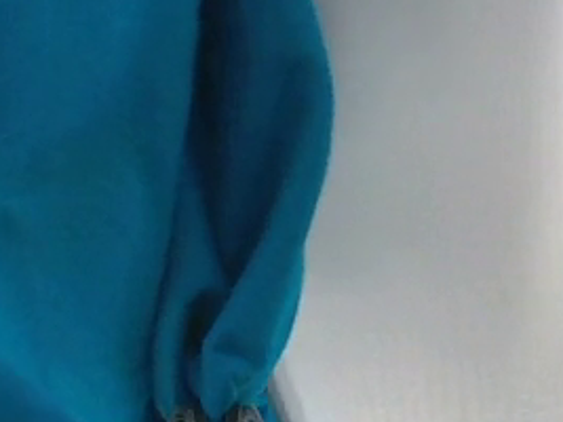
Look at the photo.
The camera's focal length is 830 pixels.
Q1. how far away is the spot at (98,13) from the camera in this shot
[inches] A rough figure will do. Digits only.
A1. 6

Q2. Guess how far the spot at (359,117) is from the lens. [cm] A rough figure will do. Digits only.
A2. 17

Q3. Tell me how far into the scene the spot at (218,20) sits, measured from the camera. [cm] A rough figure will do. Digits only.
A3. 16

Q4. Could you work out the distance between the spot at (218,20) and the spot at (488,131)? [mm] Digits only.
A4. 56

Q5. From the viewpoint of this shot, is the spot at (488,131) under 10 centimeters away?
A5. No

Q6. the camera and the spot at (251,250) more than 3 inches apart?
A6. Yes

